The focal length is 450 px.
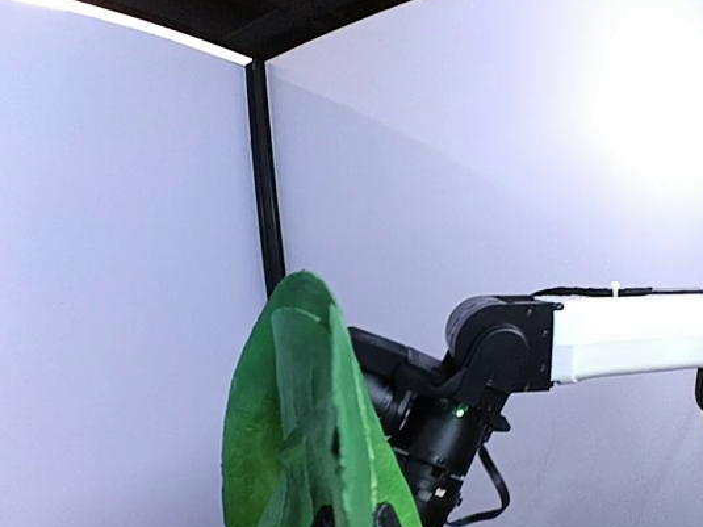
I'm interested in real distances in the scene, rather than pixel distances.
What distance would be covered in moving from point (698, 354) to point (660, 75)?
1.480 ft

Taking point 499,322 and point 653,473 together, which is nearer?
point 499,322

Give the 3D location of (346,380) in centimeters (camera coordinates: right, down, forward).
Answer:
(-0.1, 2.3, 8.7)

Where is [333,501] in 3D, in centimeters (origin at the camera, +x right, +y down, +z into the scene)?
(-0.3, 4.3, 7.3)

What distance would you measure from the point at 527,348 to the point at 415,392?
3.08 inches

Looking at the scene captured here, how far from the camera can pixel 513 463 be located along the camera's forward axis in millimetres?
641

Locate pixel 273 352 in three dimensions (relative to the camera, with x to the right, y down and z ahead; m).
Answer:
(-0.021, 0.024, 0.117)

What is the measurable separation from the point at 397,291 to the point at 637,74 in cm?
51.2

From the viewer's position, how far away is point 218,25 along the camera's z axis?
8.468 feet

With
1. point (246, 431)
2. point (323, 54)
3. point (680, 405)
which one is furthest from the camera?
point (323, 54)

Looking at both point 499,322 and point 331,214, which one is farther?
point 331,214

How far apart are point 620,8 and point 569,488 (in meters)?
0.736

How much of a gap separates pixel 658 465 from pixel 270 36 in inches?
117.53

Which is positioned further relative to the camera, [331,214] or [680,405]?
[331,214]

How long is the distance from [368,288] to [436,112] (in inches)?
12.37

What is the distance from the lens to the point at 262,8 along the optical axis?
8.569 ft

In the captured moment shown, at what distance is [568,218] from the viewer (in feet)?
1.943

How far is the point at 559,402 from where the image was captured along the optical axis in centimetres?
60.1

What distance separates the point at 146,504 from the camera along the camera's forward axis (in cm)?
54.0

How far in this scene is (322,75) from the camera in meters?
0.790

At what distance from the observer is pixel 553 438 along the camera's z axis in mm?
606

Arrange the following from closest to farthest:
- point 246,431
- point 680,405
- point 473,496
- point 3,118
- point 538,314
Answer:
point 246,431
point 538,314
point 3,118
point 680,405
point 473,496

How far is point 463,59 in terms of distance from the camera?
65.3 centimetres
